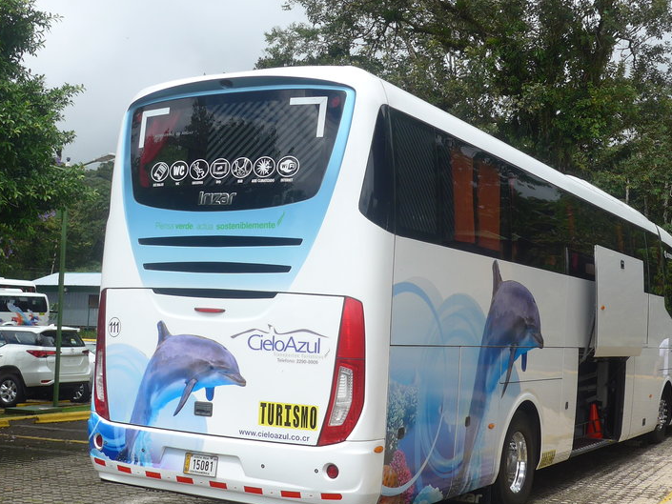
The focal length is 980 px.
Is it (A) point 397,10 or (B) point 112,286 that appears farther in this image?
(A) point 397,10

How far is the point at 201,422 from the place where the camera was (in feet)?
24.7

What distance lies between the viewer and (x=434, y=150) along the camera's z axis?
8100mm

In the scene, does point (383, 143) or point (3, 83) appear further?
point (3, 83)

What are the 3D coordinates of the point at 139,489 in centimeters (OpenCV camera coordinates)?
(-217, 263, 1093)

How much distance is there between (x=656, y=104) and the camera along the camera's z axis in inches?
1129

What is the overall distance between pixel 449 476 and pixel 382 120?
3.02 metres

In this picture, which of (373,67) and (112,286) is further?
(373,67)

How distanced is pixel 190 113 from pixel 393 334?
2532 millimetres

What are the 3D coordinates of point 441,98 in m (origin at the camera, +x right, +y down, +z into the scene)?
(3.06, -4.44, 28.08)

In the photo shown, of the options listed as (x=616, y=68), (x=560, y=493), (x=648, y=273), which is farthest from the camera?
(x=616, y=68)

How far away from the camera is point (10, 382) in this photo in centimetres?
2130

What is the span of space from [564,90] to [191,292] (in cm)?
2088

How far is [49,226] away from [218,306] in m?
9.56

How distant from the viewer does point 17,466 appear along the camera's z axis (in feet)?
41.2

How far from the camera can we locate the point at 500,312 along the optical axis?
9092 millimetres

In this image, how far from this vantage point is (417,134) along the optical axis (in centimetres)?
786

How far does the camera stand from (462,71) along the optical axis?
95.5 ft

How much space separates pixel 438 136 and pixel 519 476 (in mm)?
3663

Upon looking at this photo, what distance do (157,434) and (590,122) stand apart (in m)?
20.9

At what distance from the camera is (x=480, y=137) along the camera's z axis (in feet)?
29.6

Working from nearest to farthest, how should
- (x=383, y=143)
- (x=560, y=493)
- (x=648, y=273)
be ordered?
(x=383, y=143), (x=560, y=493), (x=648, y=273)

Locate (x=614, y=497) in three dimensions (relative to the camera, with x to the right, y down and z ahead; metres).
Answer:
(3.08, 2.72, 10.71)
